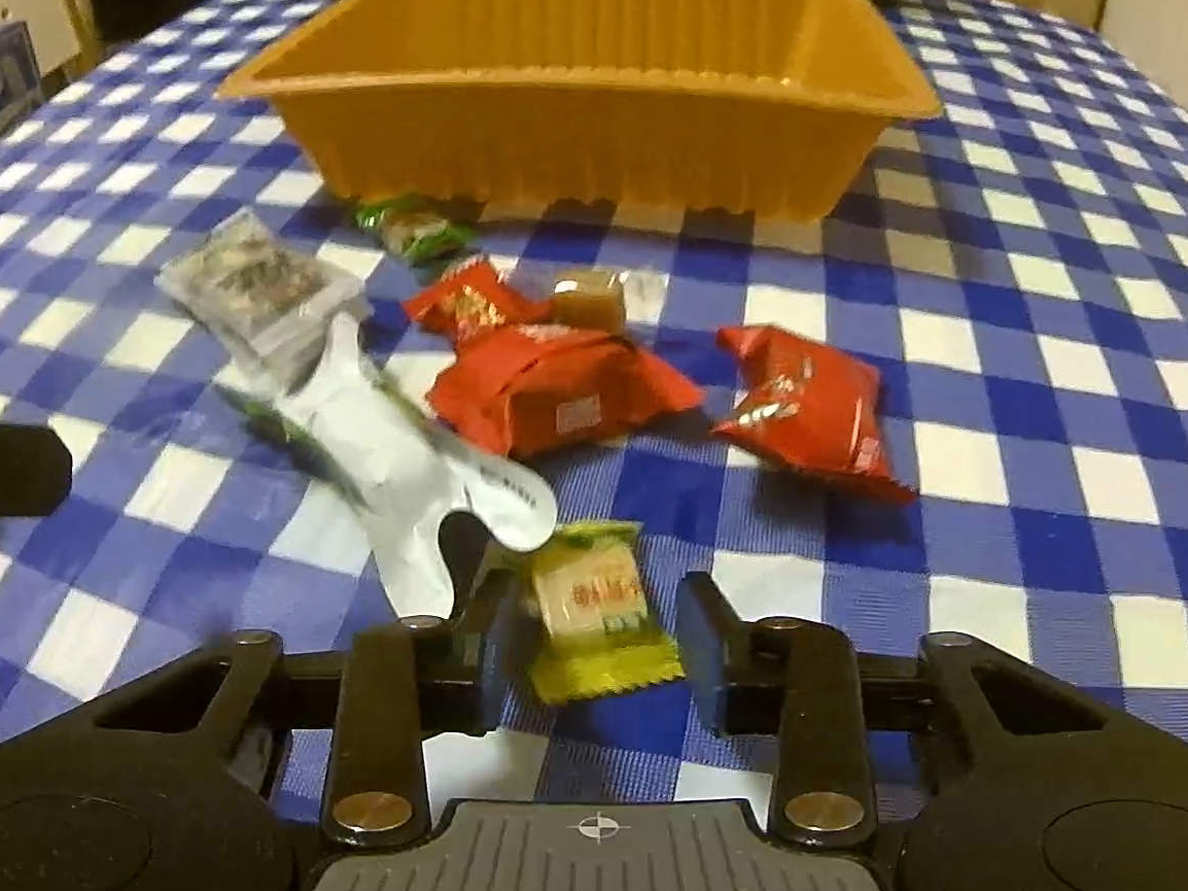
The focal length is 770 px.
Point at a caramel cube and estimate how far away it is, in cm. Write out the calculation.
Pixel: (590, 301)
Edges: (554, 291), (625, 305)
Size in the image = √((625 - 554)² + (305 - 291)²) = 72 px
Real size ≈ 2.2 cm
Depth = focal length · real size / size in the image = 770 · 2.2 / 72 = 23.5 cm
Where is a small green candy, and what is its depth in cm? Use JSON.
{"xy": [415, 229], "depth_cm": 27.5}
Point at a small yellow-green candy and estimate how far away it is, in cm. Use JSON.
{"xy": [600, 605], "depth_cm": 16.2}
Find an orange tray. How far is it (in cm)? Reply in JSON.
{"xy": [600, 2], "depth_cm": 39.8}
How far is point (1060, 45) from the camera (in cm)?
52.9
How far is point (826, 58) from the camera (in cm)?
35.6
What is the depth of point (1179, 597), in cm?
16.6
